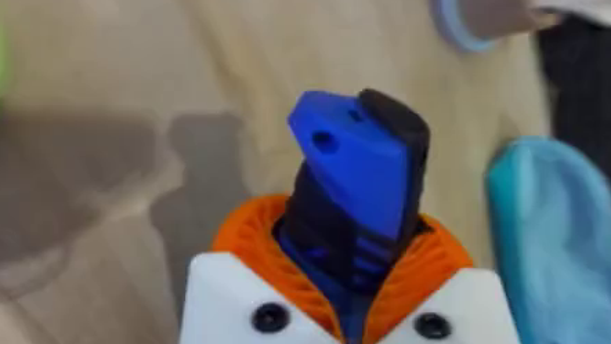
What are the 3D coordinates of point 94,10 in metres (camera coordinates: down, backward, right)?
(-0.069, -0.228, -0.090)

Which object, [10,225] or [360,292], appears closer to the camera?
[360,292]

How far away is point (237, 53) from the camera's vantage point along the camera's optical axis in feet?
0.887

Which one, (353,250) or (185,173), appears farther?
(185,173)

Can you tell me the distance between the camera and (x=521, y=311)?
0.444 meters

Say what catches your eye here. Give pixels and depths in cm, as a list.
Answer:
- blue screwdriver (354, 167): 14.0 cm

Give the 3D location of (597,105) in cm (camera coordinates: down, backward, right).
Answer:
(-29.9, -217.4, 130.8)

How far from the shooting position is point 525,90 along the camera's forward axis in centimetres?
45.6

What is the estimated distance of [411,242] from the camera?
159 millimetres

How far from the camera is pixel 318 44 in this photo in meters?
0.303

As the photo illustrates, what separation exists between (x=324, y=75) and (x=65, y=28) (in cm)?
14.0

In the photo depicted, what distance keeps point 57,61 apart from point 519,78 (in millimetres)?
373

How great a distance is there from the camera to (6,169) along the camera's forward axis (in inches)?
8.32

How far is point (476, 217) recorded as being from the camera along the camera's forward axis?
42.3 cm

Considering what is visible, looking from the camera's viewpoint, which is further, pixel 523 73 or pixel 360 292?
pixel 523 73

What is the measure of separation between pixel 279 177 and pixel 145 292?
9.4cm

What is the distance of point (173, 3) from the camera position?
0.249m

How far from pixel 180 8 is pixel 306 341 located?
175 mm
